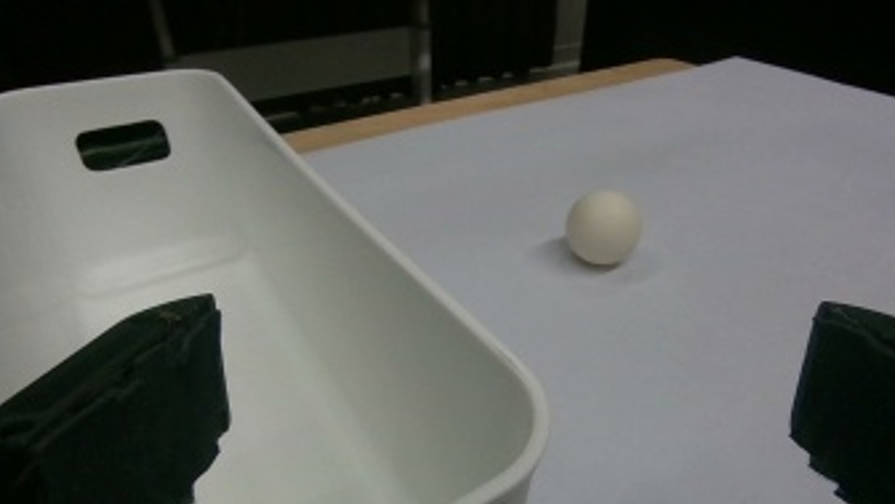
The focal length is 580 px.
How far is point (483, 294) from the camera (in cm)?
29.8
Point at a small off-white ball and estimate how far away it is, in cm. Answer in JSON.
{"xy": [605, 222], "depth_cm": 29.8}
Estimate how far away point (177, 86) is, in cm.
28.1
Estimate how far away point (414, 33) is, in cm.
185.4
